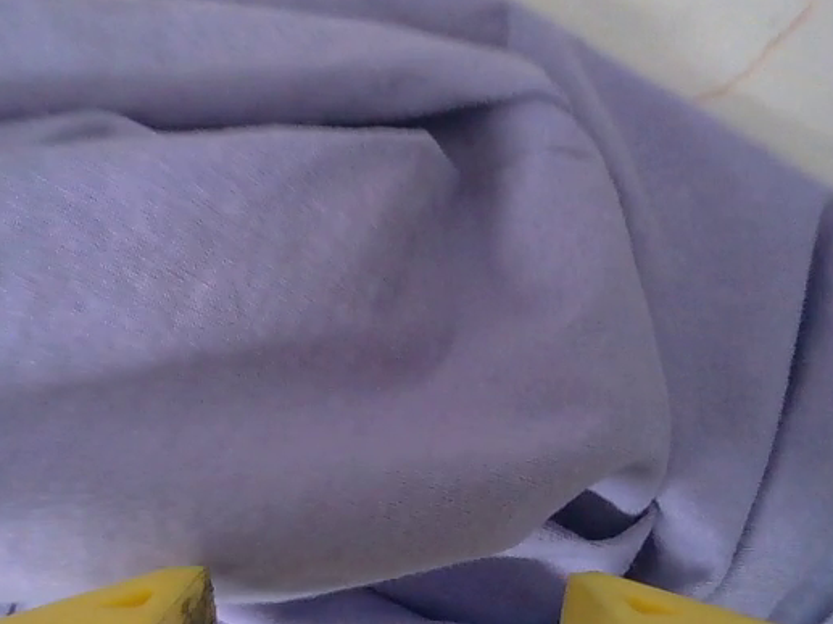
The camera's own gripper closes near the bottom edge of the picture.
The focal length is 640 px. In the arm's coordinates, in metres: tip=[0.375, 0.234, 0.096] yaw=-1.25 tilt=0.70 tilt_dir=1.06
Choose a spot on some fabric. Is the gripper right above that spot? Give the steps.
Fabric: at (345, 299)
Where the gripper would land: (433, 574)
Gap right in the image ≈ -0.018 m
Gap up in the image ≈ 0.048 m
Image right, in the arm's axes = (cos(yaw), sin(yaw)) = (cos(-1.25), sin(-1.25)) = (0.315, -0.949)
Image up, in the arm's axes = (-sin(yaw), cos(yaw)) = (0.949, 0.315)
Move = gap right × image right + gap up × image up = -0.018 × (0.315, -0.949) + 0.048 × (0.949, 0.315) = (0.040, 0.032) m
Target = tip + move = (0.375, 0.234) + (0.040, 0.032) = (0.415, 0.266) m
Distance to move = √(0.040² + 0.032²) = 0.051 m
Lined up (within 0.02 m)? 0.051 ≥ 0.02, so no
